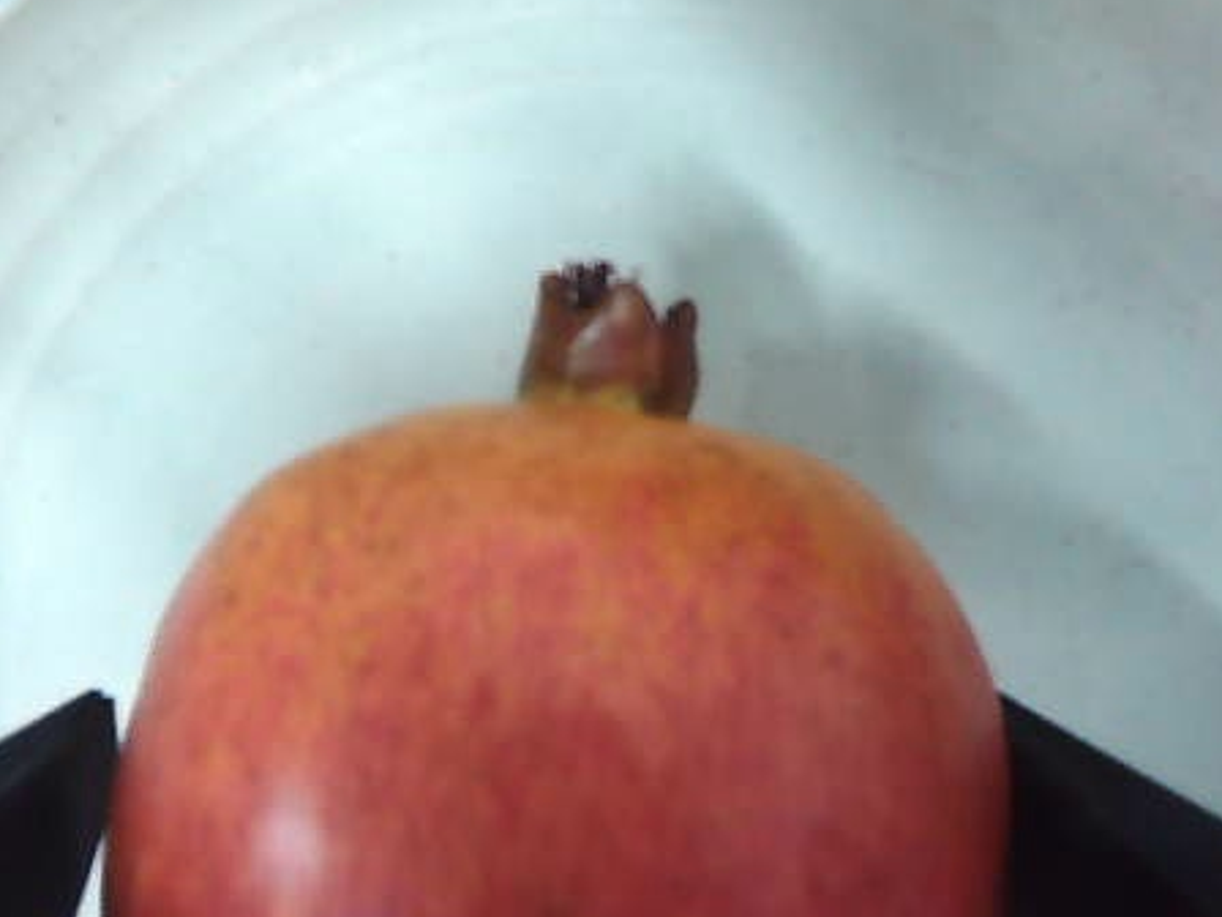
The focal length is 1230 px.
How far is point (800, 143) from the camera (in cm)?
14.2
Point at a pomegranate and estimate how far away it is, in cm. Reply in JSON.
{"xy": [557, 738], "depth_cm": 7.9}
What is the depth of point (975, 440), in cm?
13.9
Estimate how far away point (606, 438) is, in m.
0.10
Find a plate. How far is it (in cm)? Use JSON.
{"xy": [186, 189], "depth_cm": 14.6}
